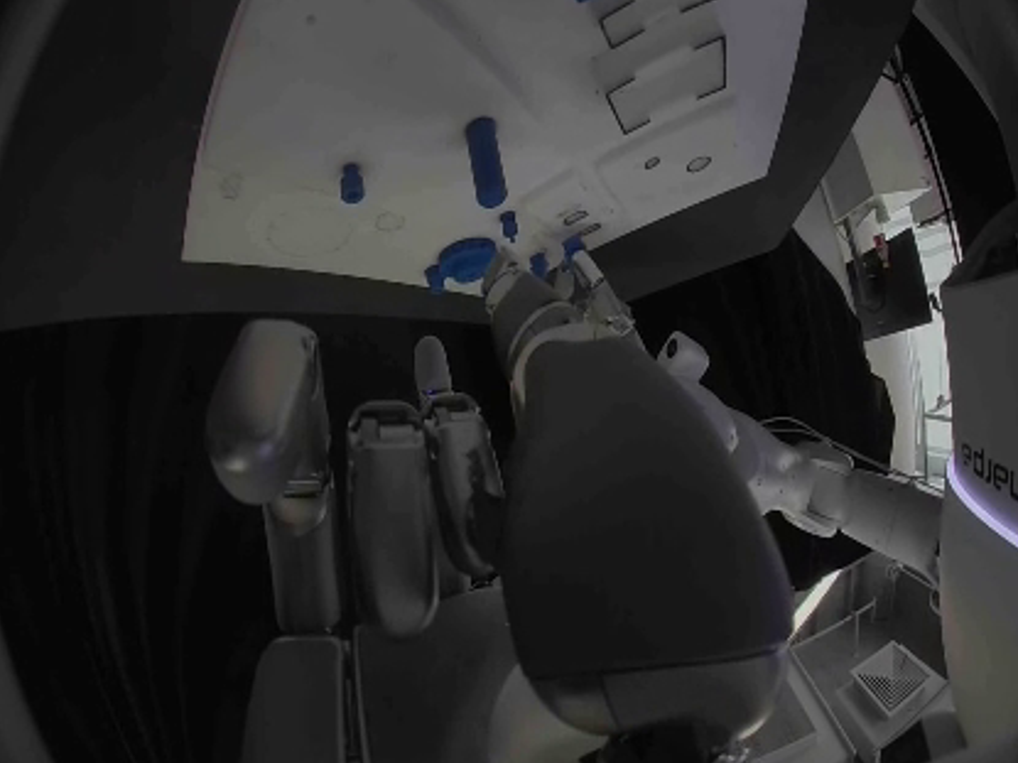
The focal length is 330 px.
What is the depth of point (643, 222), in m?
0.348
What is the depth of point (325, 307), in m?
0.337
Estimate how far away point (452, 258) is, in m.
0.300
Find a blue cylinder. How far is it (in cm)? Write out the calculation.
Position in the image: (482, 133)
Endpoints: (478, 118), (494, 208)
Apparent size = √((494 - 478)² + (208 - 118)²) = 91 px
True size ≈ 4.1 cm
Distance from the camera = focal length · true size / apparent size = 330 · 4.1 / 91 = 14.9 cm
